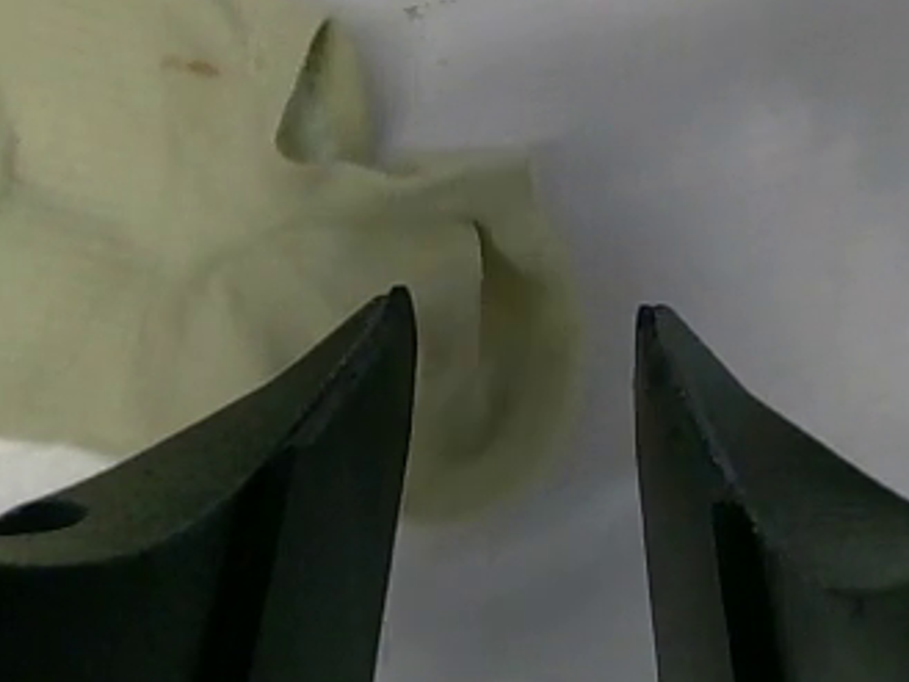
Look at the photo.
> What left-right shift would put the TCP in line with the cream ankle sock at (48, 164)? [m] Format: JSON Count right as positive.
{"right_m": -0.071}
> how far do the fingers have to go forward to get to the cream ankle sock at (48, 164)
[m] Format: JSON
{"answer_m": 0.023}
